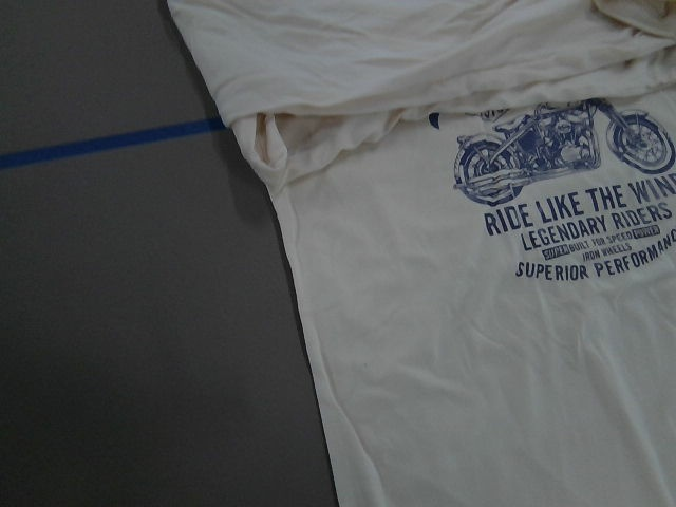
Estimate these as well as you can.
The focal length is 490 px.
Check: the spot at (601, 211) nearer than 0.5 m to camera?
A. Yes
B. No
A.
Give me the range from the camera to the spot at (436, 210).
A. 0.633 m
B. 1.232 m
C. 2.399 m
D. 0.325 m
D.
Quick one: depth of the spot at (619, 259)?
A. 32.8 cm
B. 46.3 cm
A.
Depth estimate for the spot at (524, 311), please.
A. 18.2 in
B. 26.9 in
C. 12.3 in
C.
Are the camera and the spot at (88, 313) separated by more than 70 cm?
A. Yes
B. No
B.
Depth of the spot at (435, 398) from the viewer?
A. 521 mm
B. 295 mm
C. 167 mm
B.
